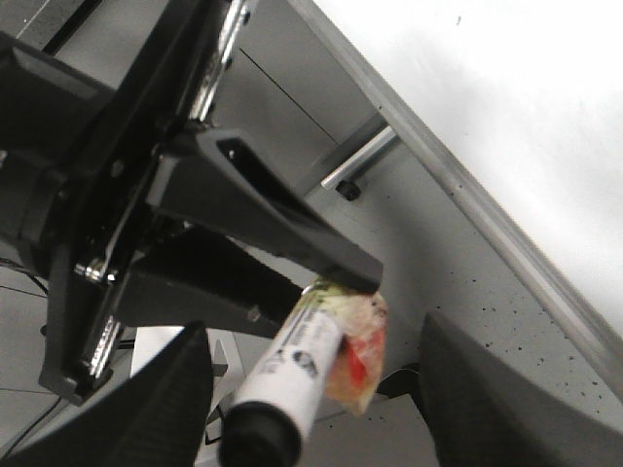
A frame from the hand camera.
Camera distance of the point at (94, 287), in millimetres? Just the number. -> 153
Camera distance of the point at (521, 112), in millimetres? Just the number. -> 210
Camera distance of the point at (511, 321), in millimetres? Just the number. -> 1037
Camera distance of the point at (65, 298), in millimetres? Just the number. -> 148
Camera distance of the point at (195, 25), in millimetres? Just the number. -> 137
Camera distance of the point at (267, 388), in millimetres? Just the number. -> 92
